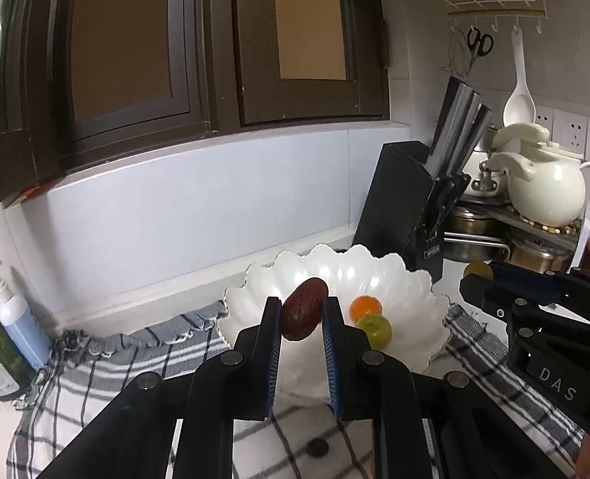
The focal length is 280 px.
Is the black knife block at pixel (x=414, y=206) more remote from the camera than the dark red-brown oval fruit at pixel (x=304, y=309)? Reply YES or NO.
YES
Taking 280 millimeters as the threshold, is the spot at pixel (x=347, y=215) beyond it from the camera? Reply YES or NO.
YES
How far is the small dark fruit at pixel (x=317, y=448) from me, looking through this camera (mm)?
214 millimeters
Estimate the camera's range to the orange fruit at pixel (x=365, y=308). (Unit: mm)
357 millimeters
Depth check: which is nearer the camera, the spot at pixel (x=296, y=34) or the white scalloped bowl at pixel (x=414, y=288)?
the white scalloped bowl at pixel (x=414, y=288)
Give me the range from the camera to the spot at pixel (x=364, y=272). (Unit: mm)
430 millimeters
